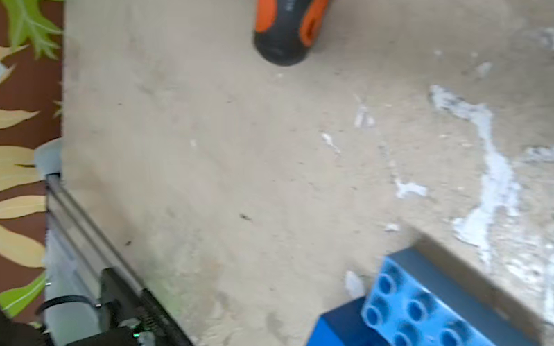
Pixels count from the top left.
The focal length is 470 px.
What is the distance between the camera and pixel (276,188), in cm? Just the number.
27.7

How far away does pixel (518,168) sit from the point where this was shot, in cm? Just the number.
16.9

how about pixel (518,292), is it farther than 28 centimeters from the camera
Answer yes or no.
No.

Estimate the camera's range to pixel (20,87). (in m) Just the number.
0.567

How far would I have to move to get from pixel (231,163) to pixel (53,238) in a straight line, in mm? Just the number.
415

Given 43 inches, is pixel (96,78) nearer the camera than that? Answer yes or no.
Yes.

